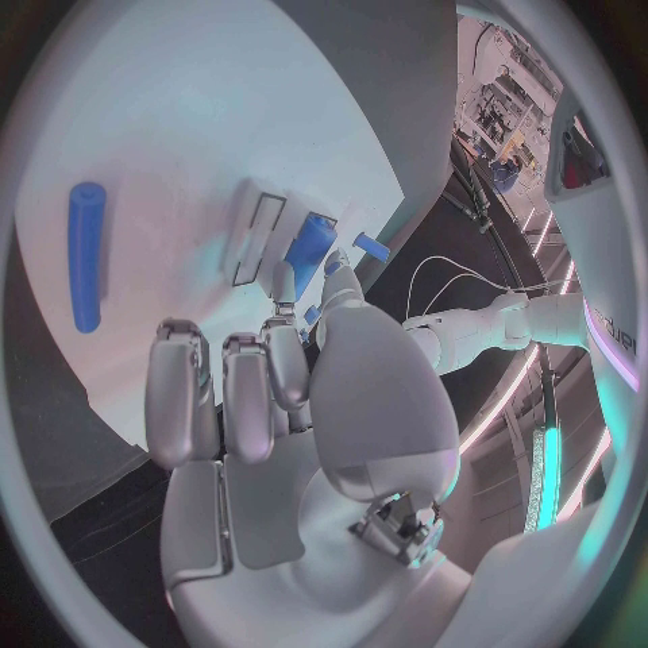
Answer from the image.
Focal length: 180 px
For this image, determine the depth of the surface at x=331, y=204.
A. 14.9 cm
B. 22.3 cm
A.
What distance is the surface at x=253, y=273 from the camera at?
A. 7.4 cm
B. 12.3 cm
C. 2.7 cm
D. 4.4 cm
B.
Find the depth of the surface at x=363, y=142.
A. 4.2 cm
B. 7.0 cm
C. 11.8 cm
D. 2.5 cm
C.
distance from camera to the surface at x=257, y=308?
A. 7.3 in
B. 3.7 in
A.
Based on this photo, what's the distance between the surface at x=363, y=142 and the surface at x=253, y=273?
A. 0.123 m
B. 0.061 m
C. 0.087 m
A.
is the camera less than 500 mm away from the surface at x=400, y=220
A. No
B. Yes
B.
